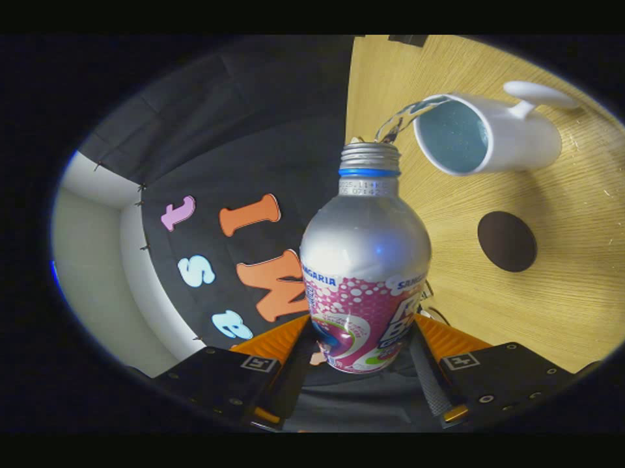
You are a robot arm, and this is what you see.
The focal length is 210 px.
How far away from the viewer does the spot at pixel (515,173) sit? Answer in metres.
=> 0.105 metres from the camera.
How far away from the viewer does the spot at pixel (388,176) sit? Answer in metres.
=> 0.087 metres from the camera.
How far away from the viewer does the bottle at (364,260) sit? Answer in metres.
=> 0.080 metres from the camera.
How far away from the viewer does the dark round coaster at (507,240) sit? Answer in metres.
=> 0.140 metres from the camera.
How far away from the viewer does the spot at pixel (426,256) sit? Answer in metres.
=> 0.086 metres from the camera.
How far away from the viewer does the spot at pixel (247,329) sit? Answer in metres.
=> 0.767 metres from the camera.
